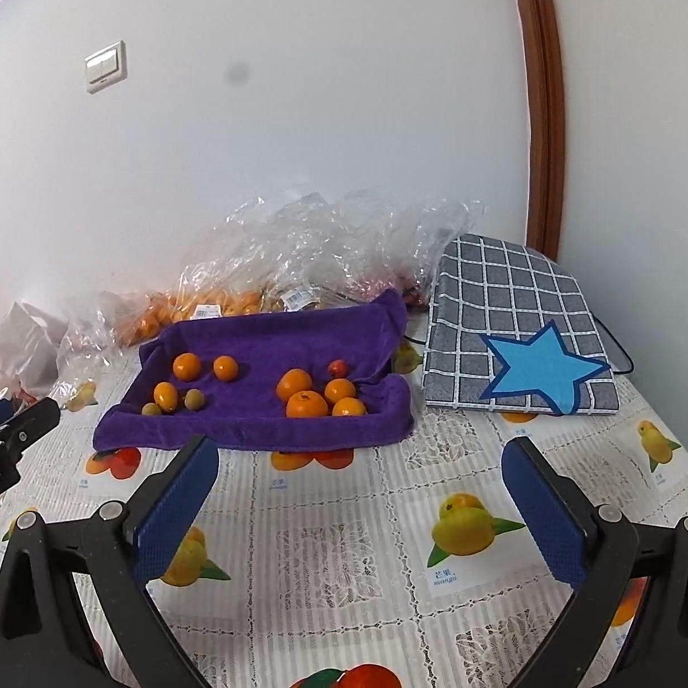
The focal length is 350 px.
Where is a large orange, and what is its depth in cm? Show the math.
Position in the image: (304, 403)
Opposite edges: (287, 403), (326, 403)
Apparent size = 326 - 287 = 39 px
Actual size ≈ 4.0 cm
Depth = focal length · actual size / apparent size = 350 · 4.0 / 39 = 35.9 cm
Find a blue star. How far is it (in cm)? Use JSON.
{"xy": [539, 365], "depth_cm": 36.9}
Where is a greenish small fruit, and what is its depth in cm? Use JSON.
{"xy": [196, 400], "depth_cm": 37.4}
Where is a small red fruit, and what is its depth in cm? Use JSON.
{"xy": [339, 370], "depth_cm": 40.1}
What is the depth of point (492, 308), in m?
0.45
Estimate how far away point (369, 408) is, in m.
0.36
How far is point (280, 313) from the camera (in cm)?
48.8
